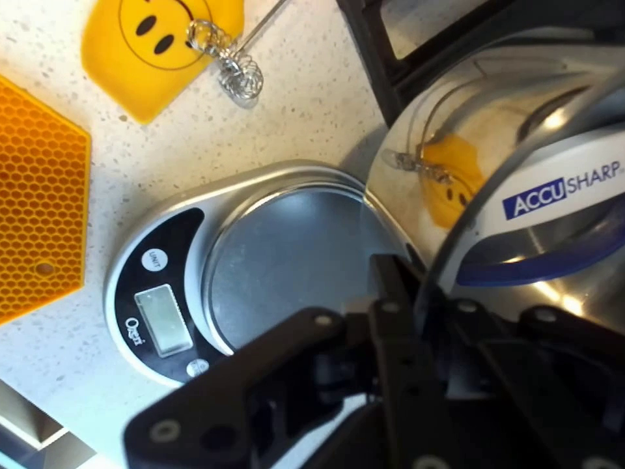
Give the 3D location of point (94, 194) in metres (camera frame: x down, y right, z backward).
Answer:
(-0.024, -0.132, -0.288)

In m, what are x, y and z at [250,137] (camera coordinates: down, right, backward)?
(-0.064, -0.040, -0.312)

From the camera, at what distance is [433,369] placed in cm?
9.4

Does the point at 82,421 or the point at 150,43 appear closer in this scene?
the point at 150,43

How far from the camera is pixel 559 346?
0.111 metres

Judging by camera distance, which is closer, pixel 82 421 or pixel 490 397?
pixel 490 397

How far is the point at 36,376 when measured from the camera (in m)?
0.317

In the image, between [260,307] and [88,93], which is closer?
[88,93]

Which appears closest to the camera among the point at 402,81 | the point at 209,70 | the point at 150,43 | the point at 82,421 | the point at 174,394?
the point at 174,394

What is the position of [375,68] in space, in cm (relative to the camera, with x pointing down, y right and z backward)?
(-10.8, 4.1, -31.2)

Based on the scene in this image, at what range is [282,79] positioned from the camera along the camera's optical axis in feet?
1.002

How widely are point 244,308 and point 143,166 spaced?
0.110 meters

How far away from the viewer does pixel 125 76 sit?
26.6cm

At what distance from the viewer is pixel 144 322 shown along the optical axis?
1.018 ft

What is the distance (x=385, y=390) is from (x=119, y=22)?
9.72 inches

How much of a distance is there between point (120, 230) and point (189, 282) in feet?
0.178

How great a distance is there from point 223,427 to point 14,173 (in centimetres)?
24.0

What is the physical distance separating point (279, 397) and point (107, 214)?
0.233 m

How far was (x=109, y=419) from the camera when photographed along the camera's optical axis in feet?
1.151

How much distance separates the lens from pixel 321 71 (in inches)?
12.32

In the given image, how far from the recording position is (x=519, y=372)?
93mm

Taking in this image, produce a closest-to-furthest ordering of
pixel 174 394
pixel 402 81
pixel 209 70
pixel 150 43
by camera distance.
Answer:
1. pixel 174 394
2. pixel 150 43
3. pixel 209 70
4. pixel 402 81

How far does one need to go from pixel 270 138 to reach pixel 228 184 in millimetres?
44
